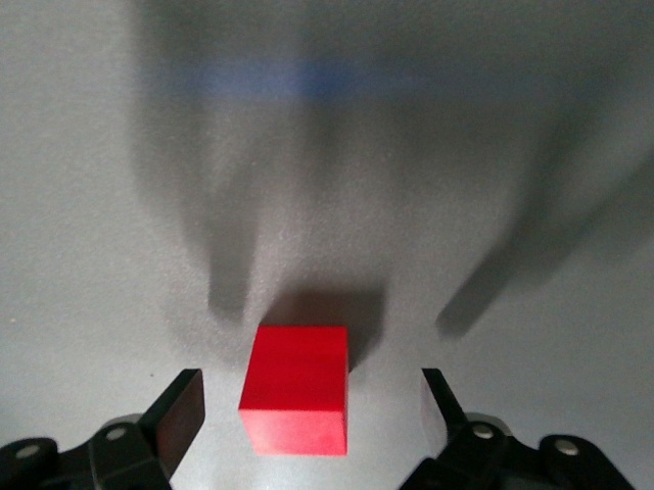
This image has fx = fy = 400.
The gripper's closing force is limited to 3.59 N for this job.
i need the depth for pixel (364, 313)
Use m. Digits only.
0.150

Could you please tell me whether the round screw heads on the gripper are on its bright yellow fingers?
The gripper's fingers are actually black, not bright yellow.

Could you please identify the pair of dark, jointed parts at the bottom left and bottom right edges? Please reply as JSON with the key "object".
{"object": "gripper fingers"}

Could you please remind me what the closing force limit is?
3.59 N

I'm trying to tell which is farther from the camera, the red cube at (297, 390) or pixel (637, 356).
pixel (637, 356)

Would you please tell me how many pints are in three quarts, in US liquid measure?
Six pints

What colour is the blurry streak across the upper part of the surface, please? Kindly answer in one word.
Blue

